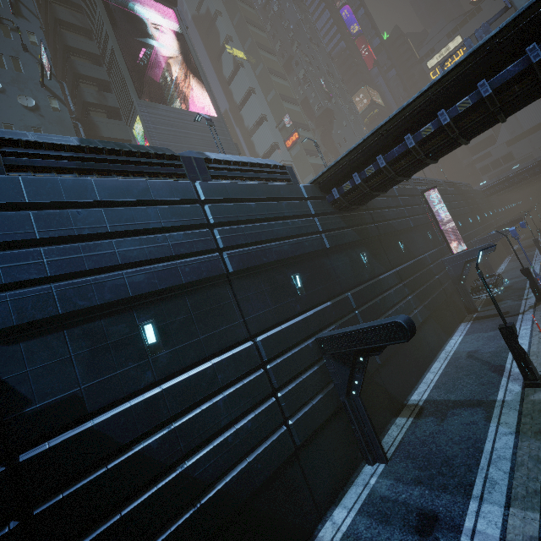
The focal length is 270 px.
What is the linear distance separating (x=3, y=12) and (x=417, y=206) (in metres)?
36.0

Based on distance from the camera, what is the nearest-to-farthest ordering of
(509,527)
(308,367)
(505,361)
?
(509,527) < (308,367) < (505,361)

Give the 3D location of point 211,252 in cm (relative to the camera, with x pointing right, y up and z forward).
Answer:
(-200, 62, 923)

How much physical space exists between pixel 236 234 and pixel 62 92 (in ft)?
105

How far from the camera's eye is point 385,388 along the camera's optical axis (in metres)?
12.7

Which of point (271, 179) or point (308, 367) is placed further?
point (271, 179)

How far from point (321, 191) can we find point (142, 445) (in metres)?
13.2

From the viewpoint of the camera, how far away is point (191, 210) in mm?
9172

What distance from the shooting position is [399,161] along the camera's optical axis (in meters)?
12.2

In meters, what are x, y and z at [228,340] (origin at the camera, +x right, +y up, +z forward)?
(-1.33, -2.21, 8.59)

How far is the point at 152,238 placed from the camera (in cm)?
798

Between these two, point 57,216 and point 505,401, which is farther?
point 505,401

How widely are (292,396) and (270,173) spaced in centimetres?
1026

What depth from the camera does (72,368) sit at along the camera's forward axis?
6023 millimetres

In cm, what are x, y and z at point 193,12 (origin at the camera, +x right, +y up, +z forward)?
(-1624, 5483, 5744)

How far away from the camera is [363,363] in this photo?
9.52m

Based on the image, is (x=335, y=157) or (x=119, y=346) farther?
(x=335, y=157)

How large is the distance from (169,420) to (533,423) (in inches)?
448

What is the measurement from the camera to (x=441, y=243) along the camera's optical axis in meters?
24.4

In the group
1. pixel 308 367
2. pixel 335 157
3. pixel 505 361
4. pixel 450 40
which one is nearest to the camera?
pixel 308 367

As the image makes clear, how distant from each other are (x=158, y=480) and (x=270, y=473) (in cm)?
315

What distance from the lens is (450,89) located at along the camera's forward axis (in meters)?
9.94

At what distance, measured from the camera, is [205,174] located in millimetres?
10695
